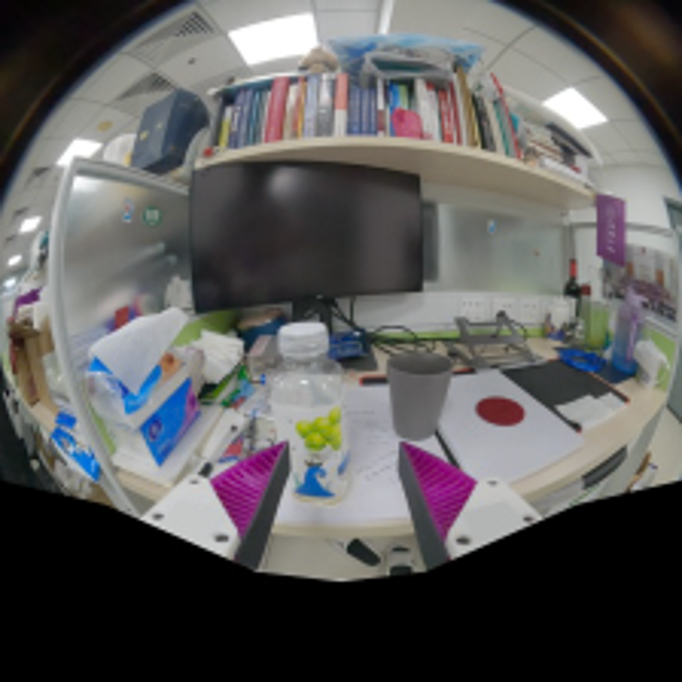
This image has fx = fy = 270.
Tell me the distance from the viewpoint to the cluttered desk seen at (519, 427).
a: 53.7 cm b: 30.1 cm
b

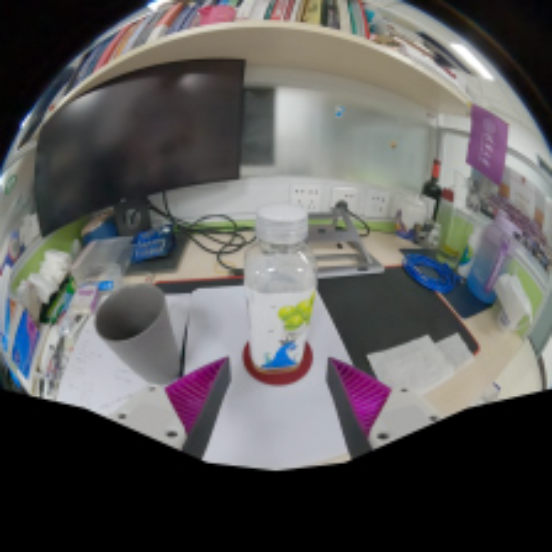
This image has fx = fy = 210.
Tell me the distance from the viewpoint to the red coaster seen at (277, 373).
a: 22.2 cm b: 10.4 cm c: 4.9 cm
a

